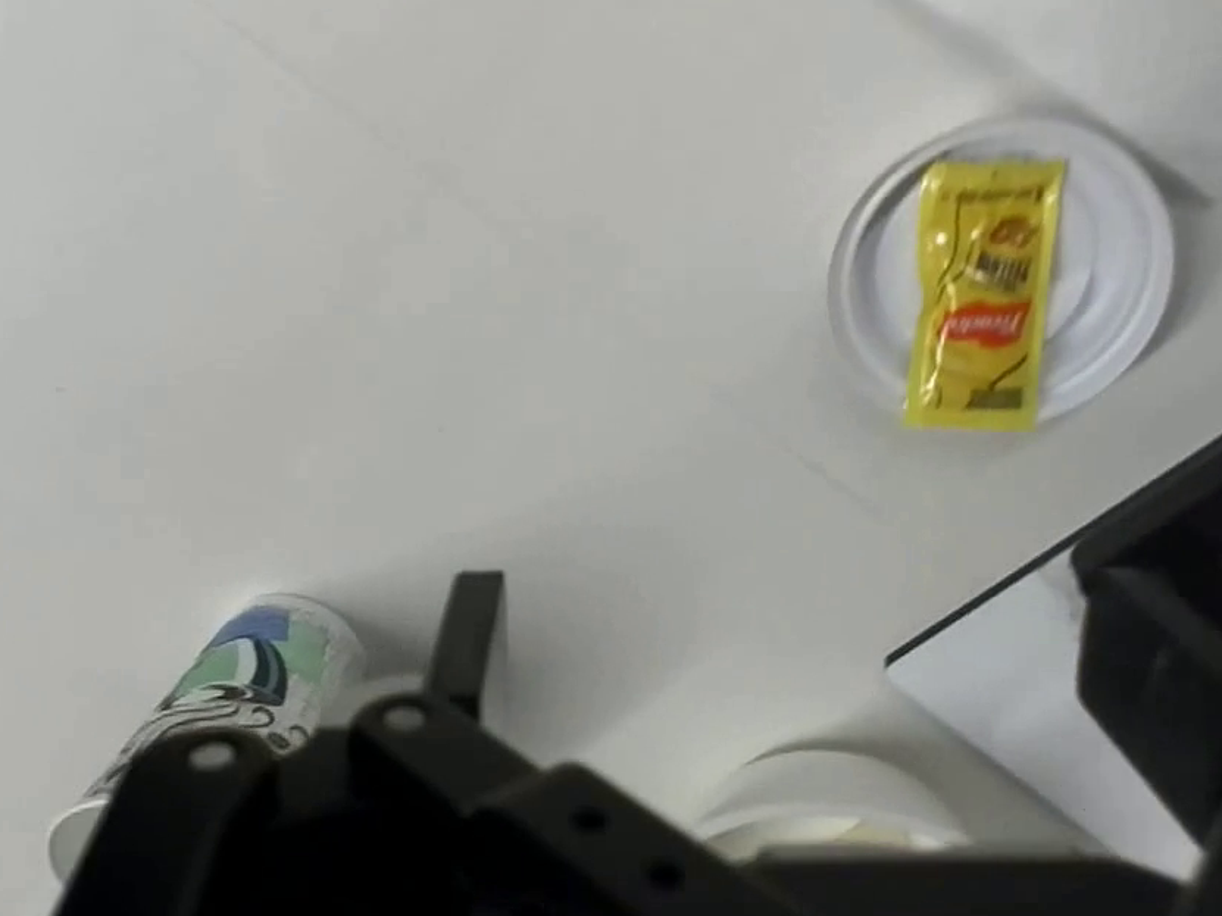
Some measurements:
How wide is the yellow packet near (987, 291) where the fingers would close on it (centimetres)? 3.5 centimetres or so.
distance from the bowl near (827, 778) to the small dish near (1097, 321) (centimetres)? The distance is about 19.2 centimetres.
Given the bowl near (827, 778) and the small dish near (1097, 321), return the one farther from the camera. The bowl is the more distant one.
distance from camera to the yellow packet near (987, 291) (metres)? 0.313 metres.
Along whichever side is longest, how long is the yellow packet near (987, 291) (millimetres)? 79 millimetres or so.
